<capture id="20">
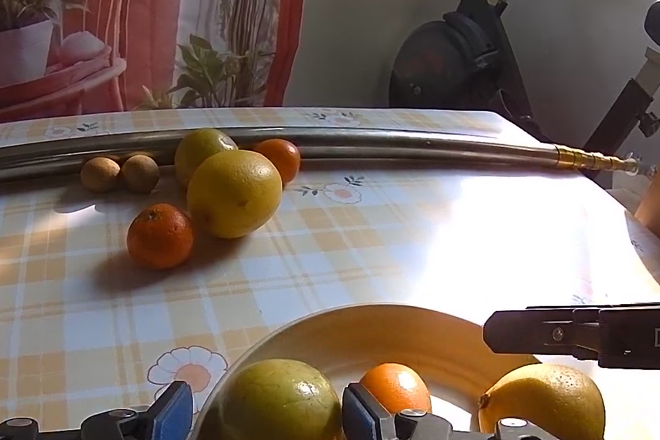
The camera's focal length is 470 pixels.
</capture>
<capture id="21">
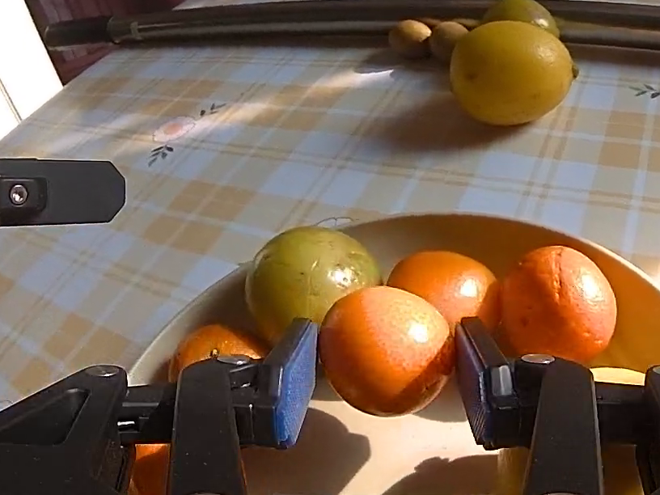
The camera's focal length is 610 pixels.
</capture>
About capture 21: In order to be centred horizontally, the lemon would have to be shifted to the left.
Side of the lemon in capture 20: right.
